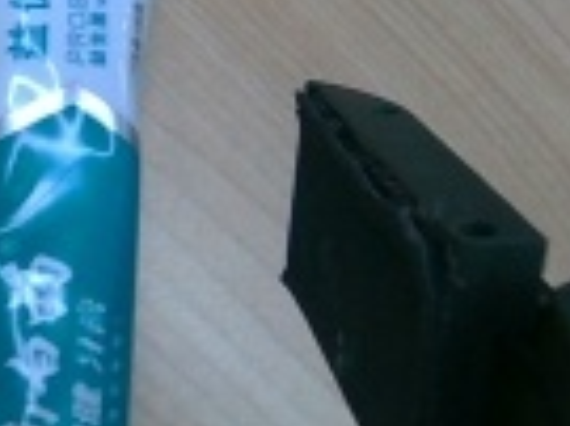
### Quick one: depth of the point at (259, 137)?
0.206 m or so.

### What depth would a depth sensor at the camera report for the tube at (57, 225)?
It's 0.174 m away.

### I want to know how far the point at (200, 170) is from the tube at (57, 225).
Straight line: 0.038 m.

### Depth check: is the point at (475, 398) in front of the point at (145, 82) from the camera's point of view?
Yes

